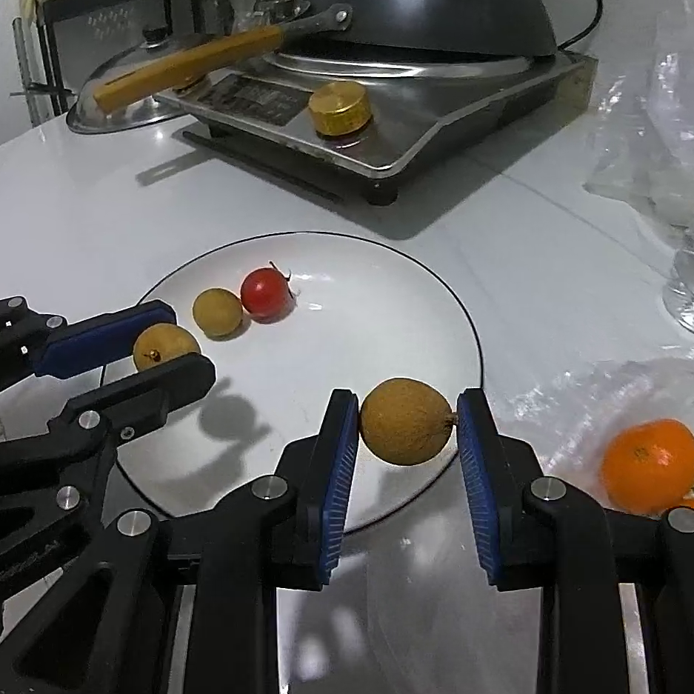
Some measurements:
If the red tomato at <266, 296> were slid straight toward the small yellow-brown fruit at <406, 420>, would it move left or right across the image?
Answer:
Right.
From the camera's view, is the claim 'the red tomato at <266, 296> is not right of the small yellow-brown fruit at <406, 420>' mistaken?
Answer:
No.
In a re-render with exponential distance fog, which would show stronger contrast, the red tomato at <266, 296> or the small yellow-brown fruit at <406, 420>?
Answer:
The small yellow-brown fruit.
